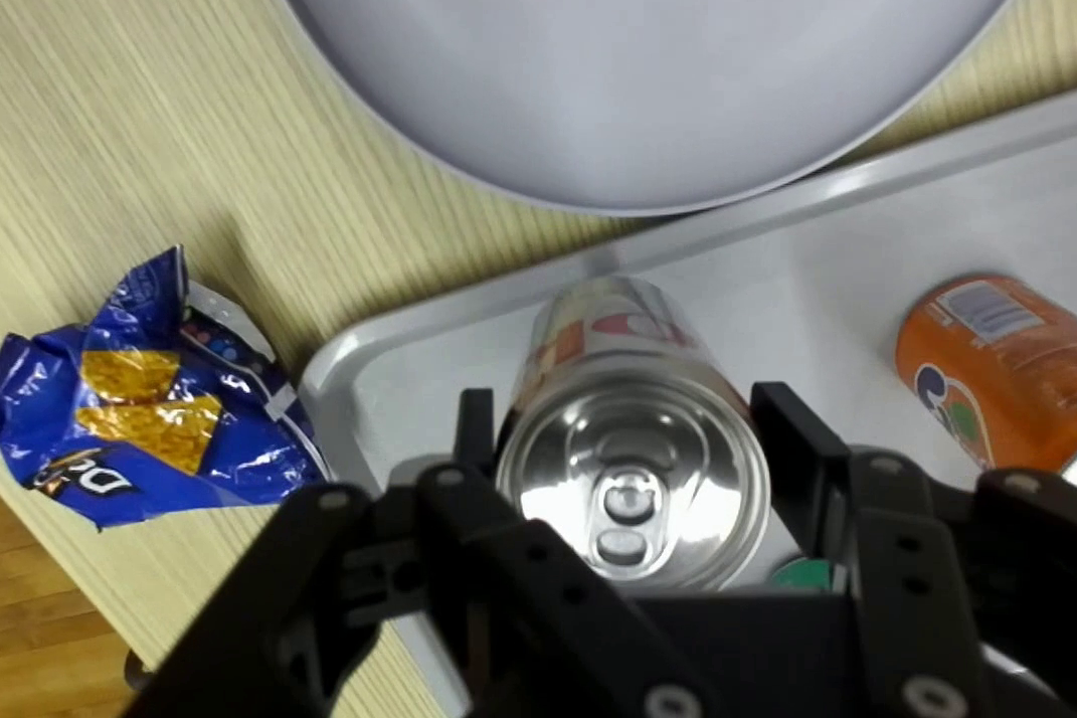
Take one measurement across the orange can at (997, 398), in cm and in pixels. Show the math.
Physical size ≈ 5.9 cm
Edge pixels: (966, 451), (1056, 304)
Size in the image = √((1056 - 966)² + (451 - 304)²) = 172 px
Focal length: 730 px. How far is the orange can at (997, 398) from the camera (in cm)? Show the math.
Depth = focal length × physical size / size in the image = 730 × 5.9 / 172 = 25.0 cm
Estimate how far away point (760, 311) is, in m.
0.297
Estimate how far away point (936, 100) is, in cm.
26.1
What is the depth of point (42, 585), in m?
1.414
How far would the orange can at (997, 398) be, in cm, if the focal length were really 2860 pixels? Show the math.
Depth = focal length × physical size / size in the image = 2860 × 5.9 / 172 = 98.1 cm
